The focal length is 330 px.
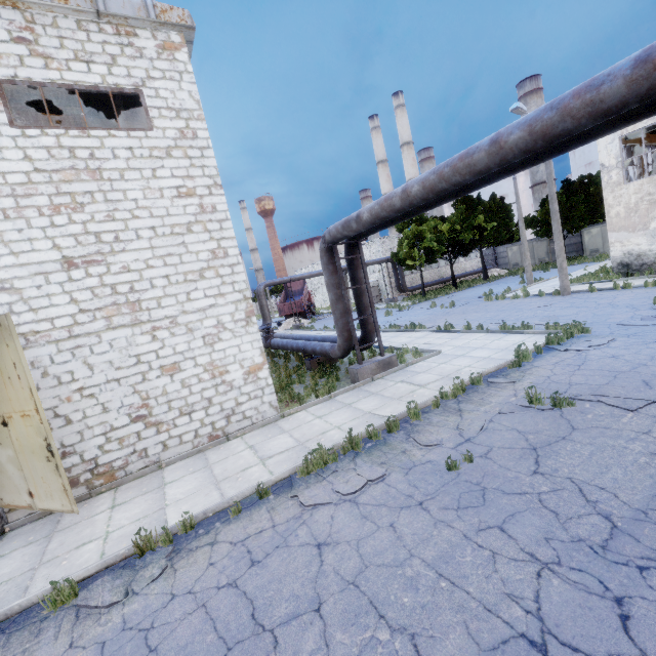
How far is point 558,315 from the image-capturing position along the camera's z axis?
1459cm

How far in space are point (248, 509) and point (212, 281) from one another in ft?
19.7

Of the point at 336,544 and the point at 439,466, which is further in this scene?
the point at 439,466

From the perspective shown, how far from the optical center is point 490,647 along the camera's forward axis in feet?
9.70

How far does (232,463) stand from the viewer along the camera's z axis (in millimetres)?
7605

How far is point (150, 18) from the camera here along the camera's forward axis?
827cm

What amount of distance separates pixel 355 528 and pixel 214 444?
5310 millimetres

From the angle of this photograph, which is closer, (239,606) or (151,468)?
(239,606)

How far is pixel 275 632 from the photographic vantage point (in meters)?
3.52

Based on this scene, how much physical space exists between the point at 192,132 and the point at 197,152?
52 cm

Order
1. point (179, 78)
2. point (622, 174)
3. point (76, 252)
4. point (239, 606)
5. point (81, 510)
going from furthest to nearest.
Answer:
point (622, 174)
point (179, 78)
point (76, 252)
point (81, 510)
point (239, 606)

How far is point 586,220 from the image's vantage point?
120ft

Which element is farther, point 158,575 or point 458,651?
point 158,575

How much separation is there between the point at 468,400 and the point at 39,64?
41.8 ft

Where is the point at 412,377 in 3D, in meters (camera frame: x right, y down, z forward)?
(2.73, 1.61, 10.60)

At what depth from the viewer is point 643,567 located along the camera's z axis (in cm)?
333

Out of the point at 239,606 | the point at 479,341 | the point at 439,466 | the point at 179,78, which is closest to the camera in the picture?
the point at 239,606

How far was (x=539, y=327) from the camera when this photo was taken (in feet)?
43.5

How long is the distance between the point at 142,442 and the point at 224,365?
9.09 ft

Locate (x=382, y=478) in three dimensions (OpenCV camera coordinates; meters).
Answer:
(0.97, 2.64, 5.77)

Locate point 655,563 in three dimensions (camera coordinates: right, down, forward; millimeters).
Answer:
(3340, 2399, 3346)

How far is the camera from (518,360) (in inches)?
375

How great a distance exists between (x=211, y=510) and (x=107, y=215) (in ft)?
23.8
